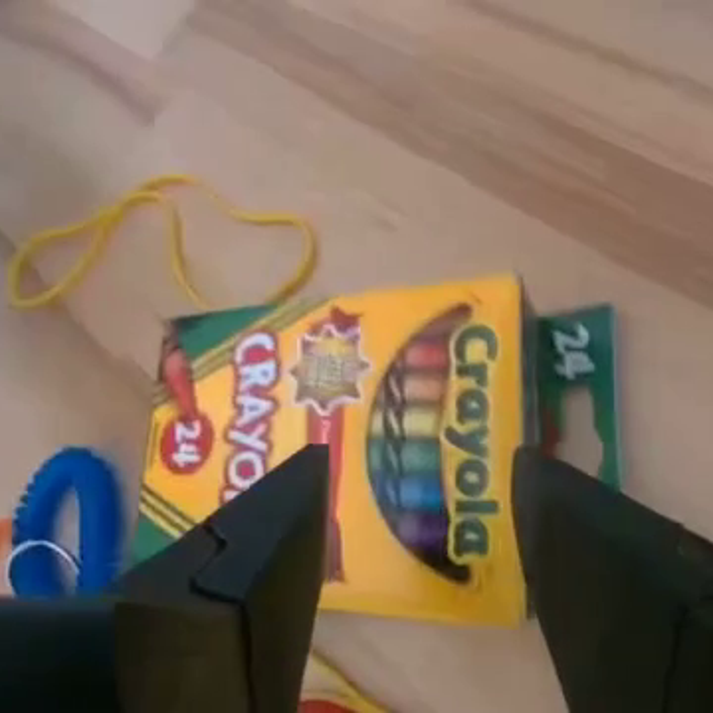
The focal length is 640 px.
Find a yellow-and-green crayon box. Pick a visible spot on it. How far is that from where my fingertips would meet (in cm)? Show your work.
Where the fingertips would meet: pixel (433, 470), depth ≈ 10.9 cm
Yellow-and-green crayon box: pixel (387, 373), depth ≈ 14.3 cm
Ahead = object depth − fingertip depth = 14.3 − 10.9 = 3.4 cm
Right of the fingertips ≈ -0.7 cm
Down from the fingertips ≈ -1.6 cm
Total distance = √(ahead² + right² + down²) = √(3.4² + (-0.7)² + (-1.6)²) = 3.8 cm
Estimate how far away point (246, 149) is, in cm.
22.4
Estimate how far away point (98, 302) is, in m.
0.231
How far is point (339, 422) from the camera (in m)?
0.144
